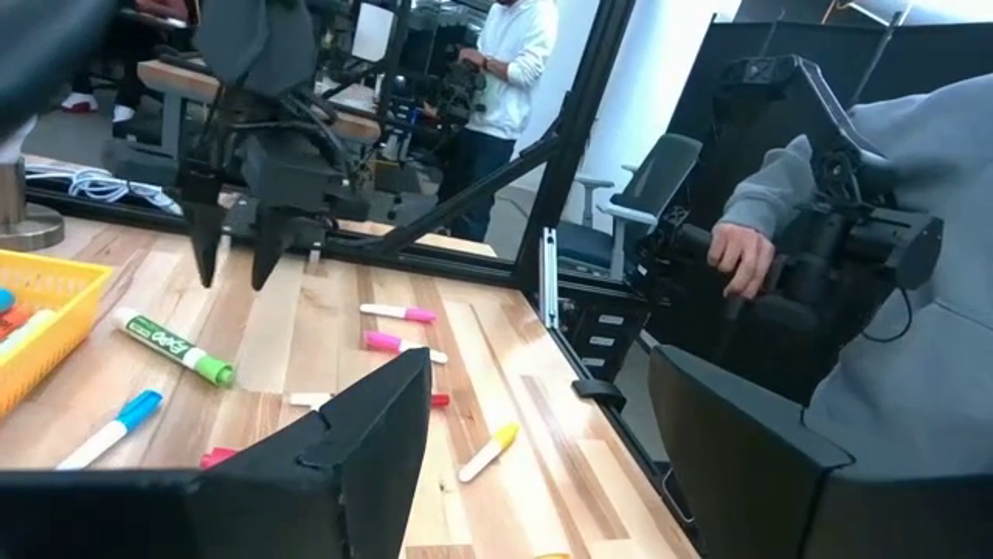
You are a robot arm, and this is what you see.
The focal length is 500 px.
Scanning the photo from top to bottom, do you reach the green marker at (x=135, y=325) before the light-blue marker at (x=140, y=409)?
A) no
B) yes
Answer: B)
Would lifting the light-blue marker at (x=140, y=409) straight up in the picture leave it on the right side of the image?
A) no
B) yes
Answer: A)
